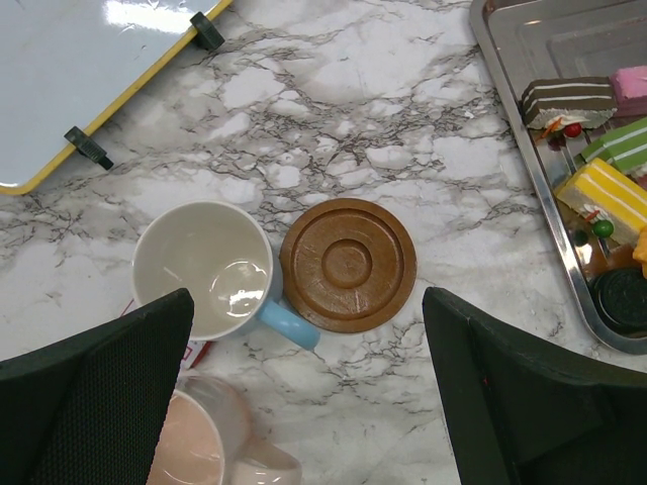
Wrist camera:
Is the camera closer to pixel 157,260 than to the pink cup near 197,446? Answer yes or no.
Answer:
yes
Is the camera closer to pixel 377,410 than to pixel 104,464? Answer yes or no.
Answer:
no
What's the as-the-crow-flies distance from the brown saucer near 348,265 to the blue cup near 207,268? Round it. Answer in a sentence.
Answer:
The distance separating the brown saucer near 348,265 and the blue cup near 207,268 is roughly 11 centimetres.
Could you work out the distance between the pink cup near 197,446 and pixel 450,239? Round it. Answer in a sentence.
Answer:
Measured point to point, the pink cup near 197,446 and pixel 450,239 are 26 centimetres apart.
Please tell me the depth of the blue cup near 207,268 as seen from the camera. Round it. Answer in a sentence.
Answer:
The image puts the blue cup near 207,268 at a depth of 31 centimetres.
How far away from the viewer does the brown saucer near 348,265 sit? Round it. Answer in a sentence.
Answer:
In camera coordinates, the brown saucer near 348,265 has a depth of 32 centimetres.
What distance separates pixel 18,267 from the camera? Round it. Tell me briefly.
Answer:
Pixel 18,267 lies at roughly 34 centimetres from the camera.
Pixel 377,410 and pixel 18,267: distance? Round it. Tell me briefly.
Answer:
distance from pixel 377,410 to pixel 18,267 is roughly 32 centimetres
